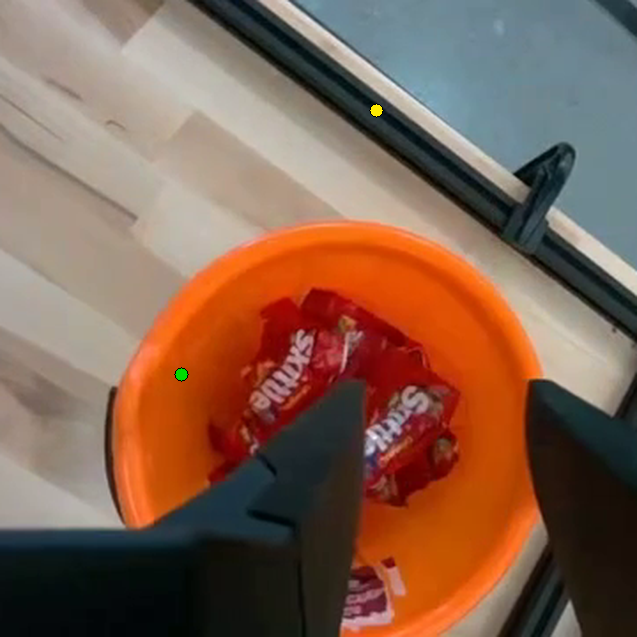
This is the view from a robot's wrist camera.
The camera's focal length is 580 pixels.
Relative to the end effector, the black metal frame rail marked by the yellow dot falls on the left.
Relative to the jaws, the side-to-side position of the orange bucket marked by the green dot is 3.9 inches left.
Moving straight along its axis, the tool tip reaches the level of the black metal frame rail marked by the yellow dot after 11.3 inches.
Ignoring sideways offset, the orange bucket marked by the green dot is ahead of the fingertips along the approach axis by 4.3 inches.
